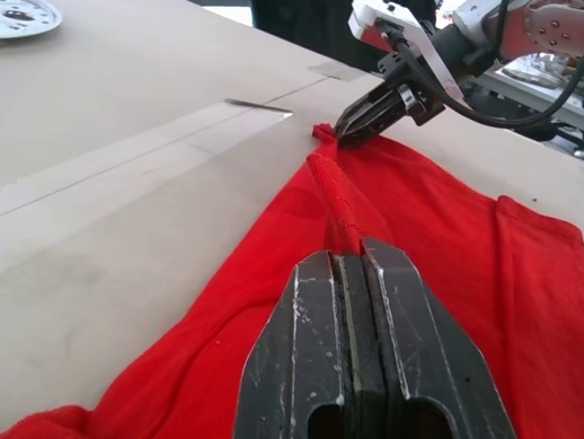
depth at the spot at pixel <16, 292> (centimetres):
18.9
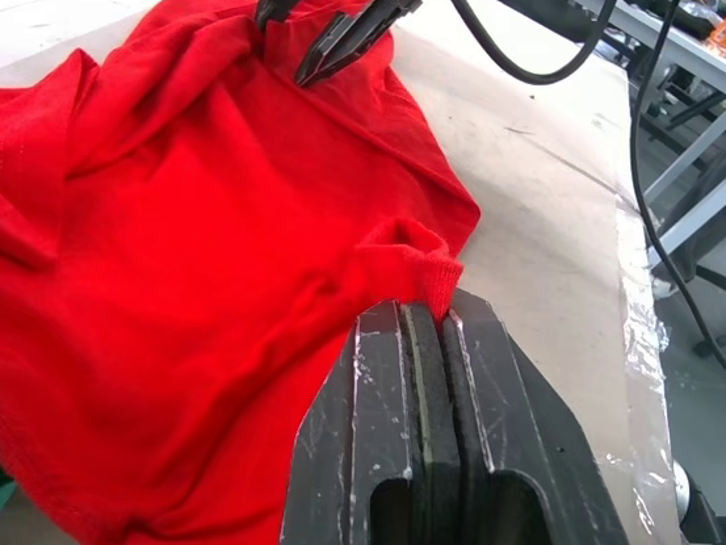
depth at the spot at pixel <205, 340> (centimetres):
17.6
